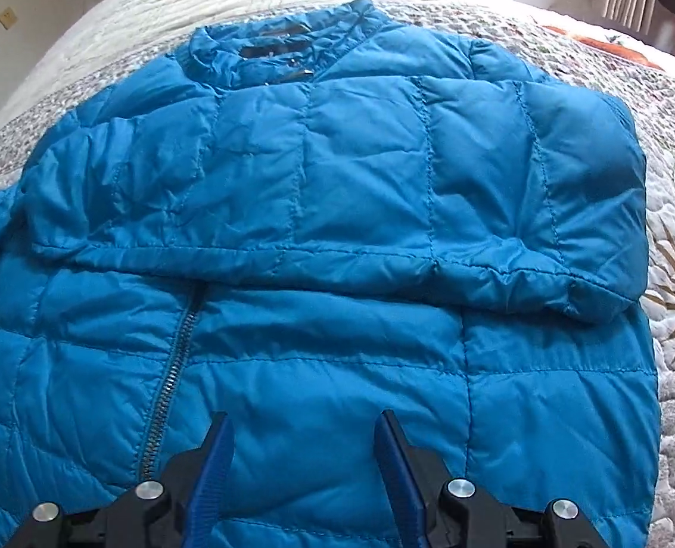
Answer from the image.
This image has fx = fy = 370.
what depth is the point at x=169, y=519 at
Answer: I'd estimate 5.8 centimeters.
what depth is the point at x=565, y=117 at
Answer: I'd estimate 15.5 centimeters.
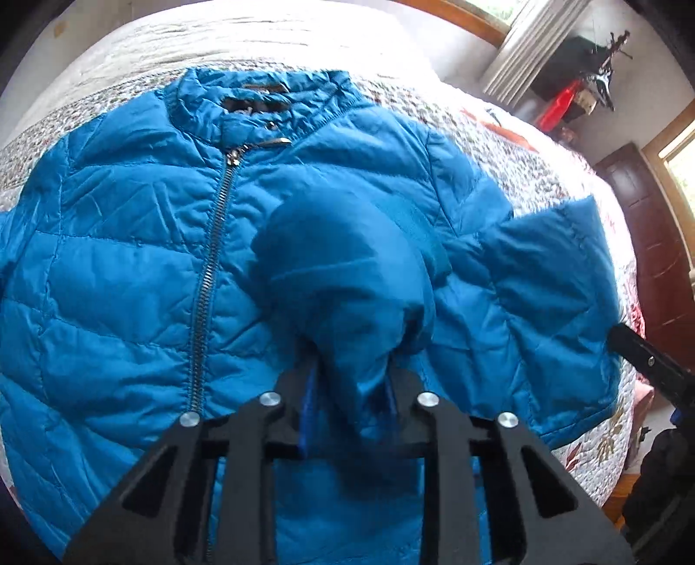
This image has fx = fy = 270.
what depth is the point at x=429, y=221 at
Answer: I'd estimate 18.1 centimeters.
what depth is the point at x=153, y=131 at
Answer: I'd estimate 14.0 centimeters.
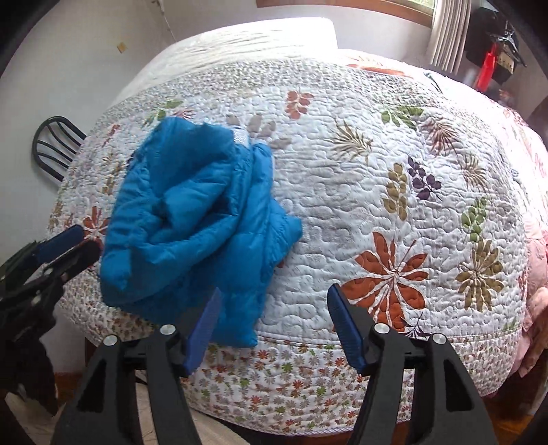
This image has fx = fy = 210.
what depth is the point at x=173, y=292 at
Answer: I'd estimate 21.4 centimeters.
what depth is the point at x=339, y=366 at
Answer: I'd estimate 21.8 centimeters.
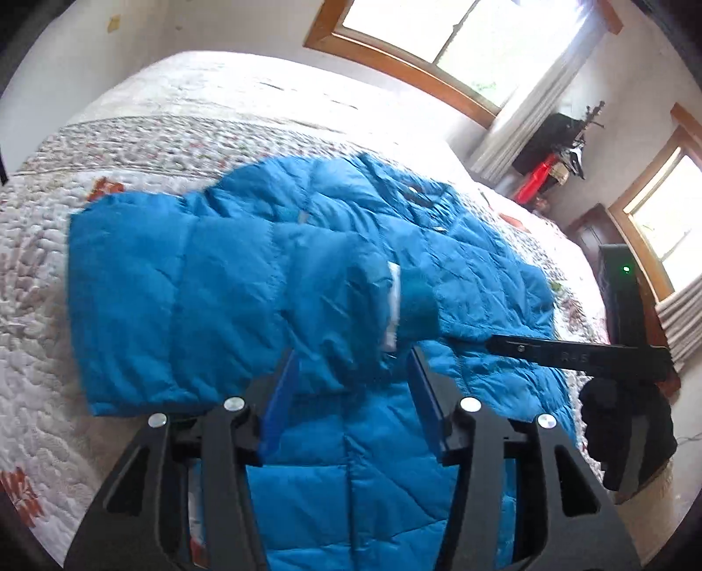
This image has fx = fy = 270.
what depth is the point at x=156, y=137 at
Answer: I'd estimate 25.9 centimeters.
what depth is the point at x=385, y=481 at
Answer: I'd estimate 15.4 centimeters.
